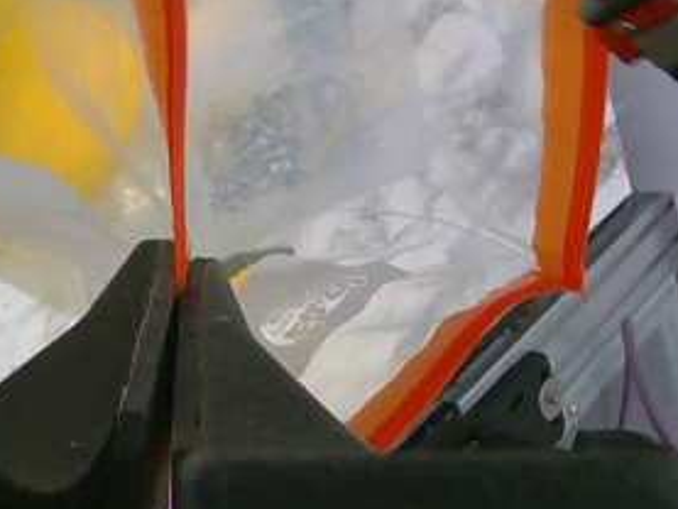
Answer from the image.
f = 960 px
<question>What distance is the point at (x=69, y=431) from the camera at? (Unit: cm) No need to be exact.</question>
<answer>8 cm</answer>
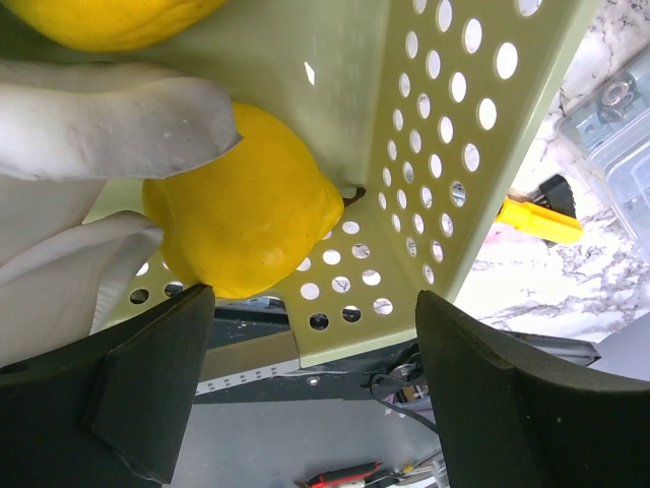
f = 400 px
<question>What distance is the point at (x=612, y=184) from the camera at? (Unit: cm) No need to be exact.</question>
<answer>22 cm</answer>
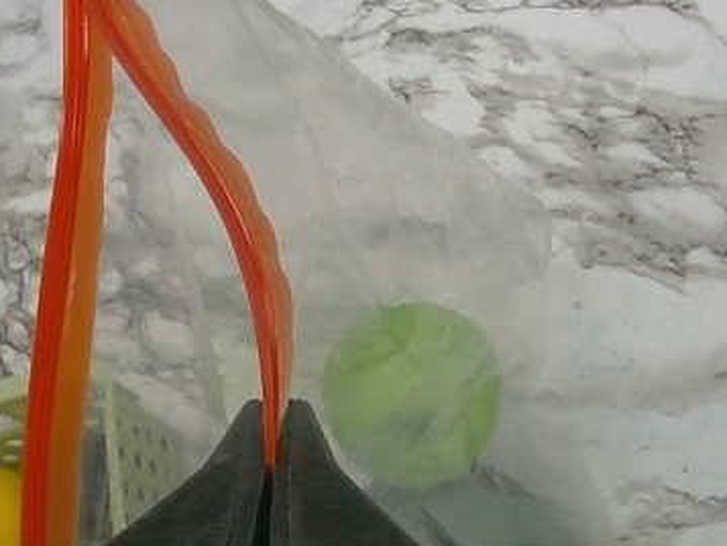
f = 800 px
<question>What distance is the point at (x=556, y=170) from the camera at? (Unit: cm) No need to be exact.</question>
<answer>41 cm</answer>
